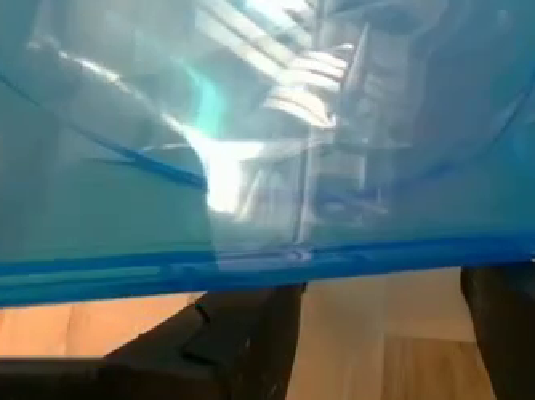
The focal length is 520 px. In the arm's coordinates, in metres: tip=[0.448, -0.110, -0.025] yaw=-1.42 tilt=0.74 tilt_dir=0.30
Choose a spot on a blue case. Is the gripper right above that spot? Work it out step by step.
Blue case: at (193, 84)
Going straight down, the gripper lands at: (388, 265)
Error right in the picture ≈ -0.042 m
Error up in the picture ≈ 0.040 m
Picture right, in the arm's axes = (cos(yaw), sin(yaw)) = (cos(-1.42), sin(-1.42)) = (0.150, -0.989)
Picture up, in the arm's axes = (-sin(yaw), cos(yaw)) = (0.989, 0.150)
Move = error right * picture right + error up * picture up = -0.042 * (0.150, -0.989) + 0.040 * (0.989, 0.150) = (0.033, 0.048) m
Target = tip + move = (0.448, -0.110) + (0.033, 0.048) = (0.481, -0.062) m
Length of the move = sqrt(0.033^2 + 0.048^2) = 0.058 m
Lined up (within 0.02 m)? 0.058 >= 0.02, so no
